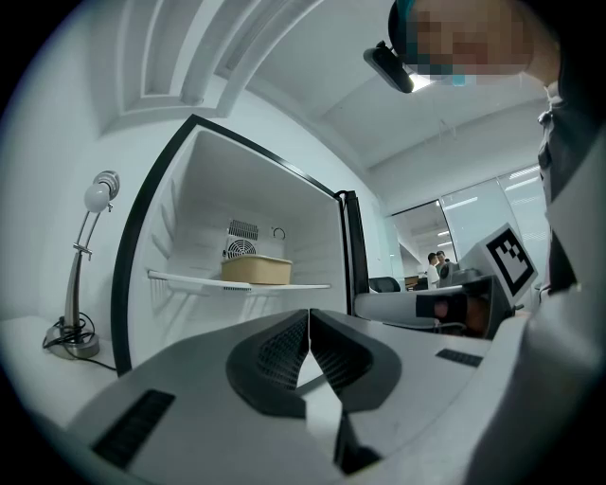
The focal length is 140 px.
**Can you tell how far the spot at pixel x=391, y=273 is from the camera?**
approximately 185.0 centimeters

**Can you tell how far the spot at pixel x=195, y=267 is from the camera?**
approximately 29.5 centimeters

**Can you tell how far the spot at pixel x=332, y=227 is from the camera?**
approximately 39.2 centimeters

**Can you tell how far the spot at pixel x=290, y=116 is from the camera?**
approximately 112.6 centimeters

